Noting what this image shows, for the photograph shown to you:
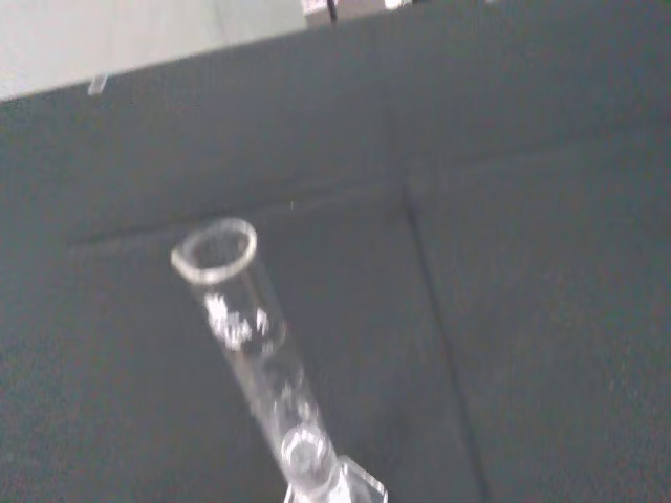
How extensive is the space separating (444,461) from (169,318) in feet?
0.779

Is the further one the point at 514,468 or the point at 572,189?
the point at 572,189

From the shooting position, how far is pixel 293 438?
28.9cm

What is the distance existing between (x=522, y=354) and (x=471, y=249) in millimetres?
102

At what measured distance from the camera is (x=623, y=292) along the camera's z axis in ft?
1.393

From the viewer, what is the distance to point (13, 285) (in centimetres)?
55.7

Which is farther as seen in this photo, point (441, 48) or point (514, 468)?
point (441, 48)

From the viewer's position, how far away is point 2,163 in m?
0.718

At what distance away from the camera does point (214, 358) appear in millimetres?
452

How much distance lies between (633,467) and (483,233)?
0.202 meters

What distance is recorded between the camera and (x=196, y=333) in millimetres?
473

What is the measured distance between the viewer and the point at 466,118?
0.606m

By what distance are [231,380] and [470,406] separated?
6.28 inches

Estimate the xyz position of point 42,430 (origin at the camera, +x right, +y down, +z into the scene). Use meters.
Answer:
(-0.200, 0.120, 0.437)

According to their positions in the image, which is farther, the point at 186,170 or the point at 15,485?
the point at 186,170

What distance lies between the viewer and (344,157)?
1.966 feet

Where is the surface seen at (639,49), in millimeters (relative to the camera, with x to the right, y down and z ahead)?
(294, -199, 634)
